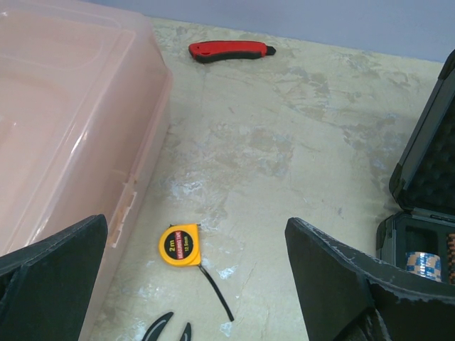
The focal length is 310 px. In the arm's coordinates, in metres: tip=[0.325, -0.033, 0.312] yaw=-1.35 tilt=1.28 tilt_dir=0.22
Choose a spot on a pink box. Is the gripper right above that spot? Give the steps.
Pink box: at (38, 99)
Going straight down, the gripper lands at: (206, 282)
Error right in the image ≈ -0.154 m
Error up in the image ≈ 0.140 m
Image right, in the arm's axes = (cos(yaw), sin(yaw)) = (cos(-1.35), sin(-1.35)) = (0.219, -0.976)
Image up, in the arm's axes = (-sin(yaw), cos(yaw)) = (0.976, 0.219)
Move = error right × image right + error up × image up = -0.154 × (0.219, -0.976) + 0.140 × (0.976, 0.219) = (0.103, 0.181) m
Target = tip + move = (0.325, -0.033) + (0.103, 0.181) = (0.428, 0.148) m
Distance to move = √(0.103² + 0.181²) = 0.208 m
Lined up (within 0.02 m)? 0.208 ≥ 0.02, so no
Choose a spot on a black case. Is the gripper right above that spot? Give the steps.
Black case: at (448, 182)
Going straight down, the gripper lands at: (206, 282)
Error right in the image ≈ 0.320 m
Error up in the image ≈ 0.117 m
Image right, in the arm's axes = (cos(yaw), sin(yaw)) = (cos(-1.35), sin(-1.35)) = (0.219, -0.976)
Image up, in the arm's axes = (-sin(yaw), cos(yaw)) = (0.976, 0.219)
Move = error right × image right + error up × image up = 0.320 × (0.219, -0.976) + 0.117 × (0.976, 0.219) = (0.184, -0.287) m
Target = tip + move = (0.325, -0.033) + (0.184, -0.287) = (0.509, -0.320) m
Distance to move = √(0.184² + (-0.287)²) = 0.341 m
Lined up (within 0.02 m)? 0.341 ≥ 0.02, so no
